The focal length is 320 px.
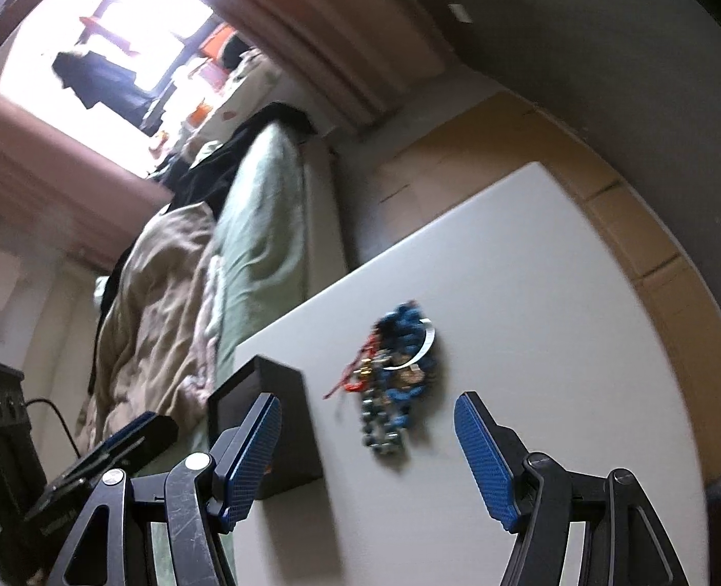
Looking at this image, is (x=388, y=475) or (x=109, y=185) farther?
(x=109, y=185)

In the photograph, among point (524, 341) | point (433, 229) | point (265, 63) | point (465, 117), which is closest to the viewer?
point (524, 341)

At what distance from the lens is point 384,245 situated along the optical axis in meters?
1.01

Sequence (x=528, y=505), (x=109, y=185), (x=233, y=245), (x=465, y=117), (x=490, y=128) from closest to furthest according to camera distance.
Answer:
(x=528, y=505), (x=233, y=245), (x=490, y=128), (x=465, y=117), (x=109, y=185)

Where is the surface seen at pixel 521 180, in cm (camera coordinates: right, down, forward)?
(13.9, -10.0, 23.7)

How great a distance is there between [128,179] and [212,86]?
0.93 metres

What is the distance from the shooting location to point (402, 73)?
1237mm

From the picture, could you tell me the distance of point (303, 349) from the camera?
0.33 meters

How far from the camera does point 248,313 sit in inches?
20.16

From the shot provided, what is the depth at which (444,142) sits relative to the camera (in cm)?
105.7

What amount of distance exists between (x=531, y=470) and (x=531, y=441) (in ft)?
0.38

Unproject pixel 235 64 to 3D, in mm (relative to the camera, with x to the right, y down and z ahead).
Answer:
(-664, -1234, 1269)

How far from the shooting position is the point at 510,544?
128 mm

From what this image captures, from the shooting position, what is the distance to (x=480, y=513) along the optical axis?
0.497 ft

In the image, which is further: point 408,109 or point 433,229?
point 408,109

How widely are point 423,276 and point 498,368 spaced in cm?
10.7

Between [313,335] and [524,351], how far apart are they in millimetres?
216

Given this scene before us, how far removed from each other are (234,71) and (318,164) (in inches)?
36.70

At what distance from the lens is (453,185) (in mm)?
932

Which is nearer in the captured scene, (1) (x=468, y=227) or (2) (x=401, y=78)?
(1) (x=468, y=227)

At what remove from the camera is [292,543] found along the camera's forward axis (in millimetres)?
221

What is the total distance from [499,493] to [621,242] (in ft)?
2.37

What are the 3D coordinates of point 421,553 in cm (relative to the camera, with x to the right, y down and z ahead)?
(4.1, 17.5, 15.7)
